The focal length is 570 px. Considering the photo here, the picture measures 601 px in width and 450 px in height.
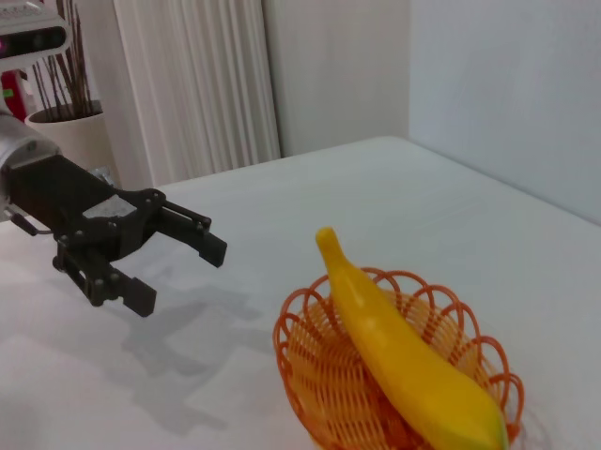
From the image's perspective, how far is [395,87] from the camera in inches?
36.21

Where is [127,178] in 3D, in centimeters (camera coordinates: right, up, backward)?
(-52.1, 13.9, -165.7)

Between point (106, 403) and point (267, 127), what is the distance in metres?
1.143

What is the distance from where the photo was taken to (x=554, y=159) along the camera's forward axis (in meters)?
0.571

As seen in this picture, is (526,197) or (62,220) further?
(526,197)

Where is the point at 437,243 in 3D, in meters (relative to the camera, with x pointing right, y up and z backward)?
(0.121, -0.016, -0.528)

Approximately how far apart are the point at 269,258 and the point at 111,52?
1.116 meters

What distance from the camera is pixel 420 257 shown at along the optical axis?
1.665 feet

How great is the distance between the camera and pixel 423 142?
789 millimetres

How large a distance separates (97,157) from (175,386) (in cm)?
160.8

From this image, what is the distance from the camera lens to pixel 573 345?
1.253 ft

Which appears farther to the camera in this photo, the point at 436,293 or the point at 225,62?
the point at 225,62

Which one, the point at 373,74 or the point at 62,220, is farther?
the point at 373,74

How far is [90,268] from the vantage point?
31.8 cm

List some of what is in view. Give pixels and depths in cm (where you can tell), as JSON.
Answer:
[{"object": "basket", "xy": [300, 360]}, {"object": "banana", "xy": [404, 360]}, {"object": "curtain", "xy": [198, 84], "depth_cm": 137.4}]

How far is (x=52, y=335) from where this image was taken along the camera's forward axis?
17.98 inches

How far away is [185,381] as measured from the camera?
1.275 feet

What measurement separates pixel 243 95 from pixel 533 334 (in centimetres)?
112.3
